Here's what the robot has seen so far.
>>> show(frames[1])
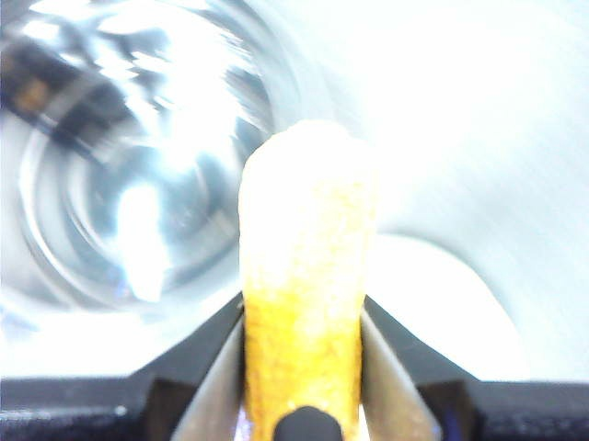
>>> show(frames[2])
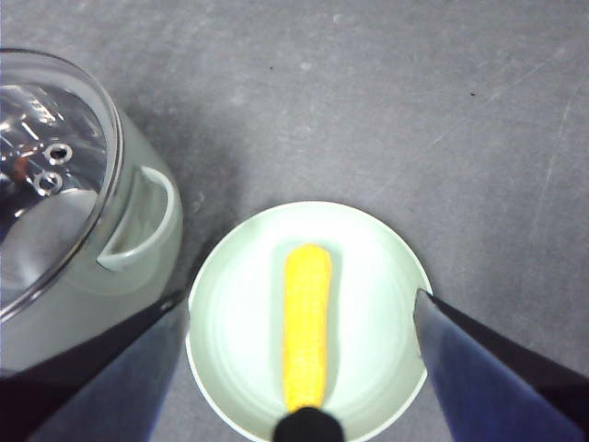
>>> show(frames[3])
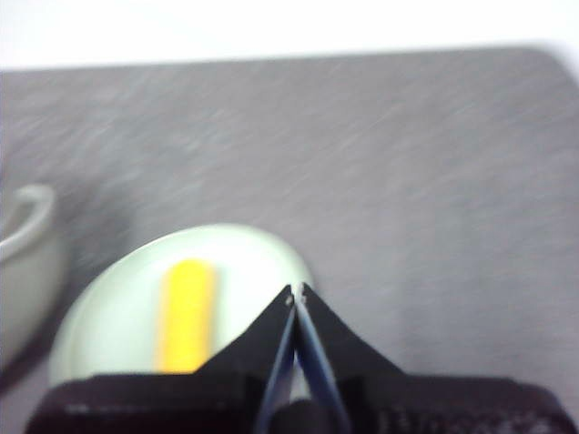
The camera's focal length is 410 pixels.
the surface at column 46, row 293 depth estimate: 34.3 cm
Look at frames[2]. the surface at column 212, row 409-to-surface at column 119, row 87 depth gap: 16.1 cm
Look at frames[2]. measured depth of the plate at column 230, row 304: 36.2 cm
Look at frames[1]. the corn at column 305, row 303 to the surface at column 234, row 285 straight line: 21.6 cm
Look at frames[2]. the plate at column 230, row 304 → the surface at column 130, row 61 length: 33.9 cm
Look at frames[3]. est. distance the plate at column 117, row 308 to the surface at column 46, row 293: 5.7 cm
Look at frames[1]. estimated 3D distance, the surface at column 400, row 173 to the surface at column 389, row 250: 7.7 cm
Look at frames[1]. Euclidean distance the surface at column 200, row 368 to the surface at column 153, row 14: 28.6 cm
